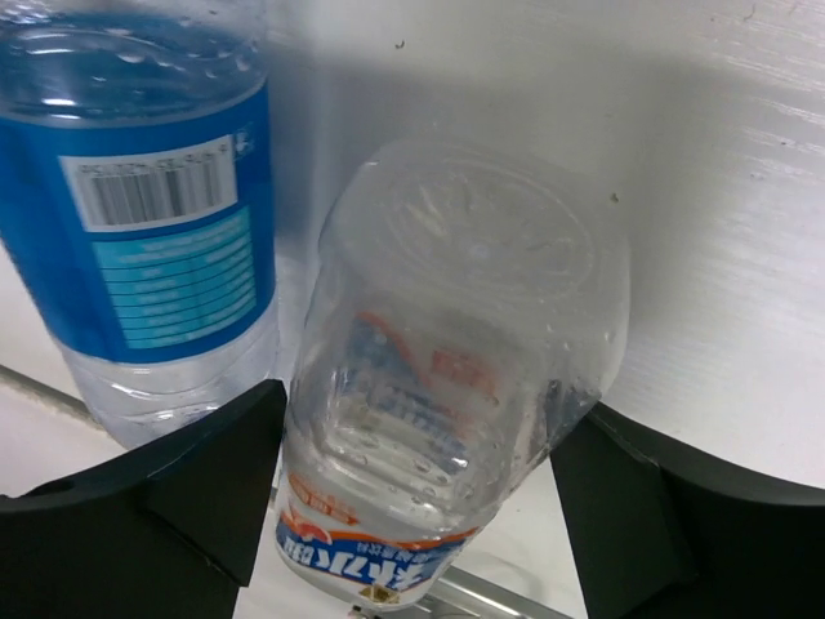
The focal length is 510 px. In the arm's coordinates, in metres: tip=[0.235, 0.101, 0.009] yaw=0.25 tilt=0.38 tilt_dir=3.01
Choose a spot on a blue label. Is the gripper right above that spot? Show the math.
Blue label: pixel (107, 209)
Spot straight below the gripper: (412, 389)
Gap right in the picture ≈ -0.045 m
Gap up in the picture ≈ 0.069 m
Picture right, in the arm's axes = (cos(yaw), sin(yaw)) = (cos(0.25), sin(0.25)) = (0.969, 0.247)
Picture up, in the arm's axes = (-sin(yaw), cos(yaw)) = (-0.247, 0.969)
Move = gap right × picture right + gap up × picture up = -0.045 × (0.969, 0.247) + 0.069 × (-0.247, 0.969) = (-0.061, 0.056) m
New position = tip + move = (0.235, 0.101) + (-0.061, 0.056) = (0.174, 0.157) m
Length of the move = √((-0.061)² + 0.056²) = 0.083 m
Lined up (within 0.02 m)? 0.083 ≥ 0.02, so no
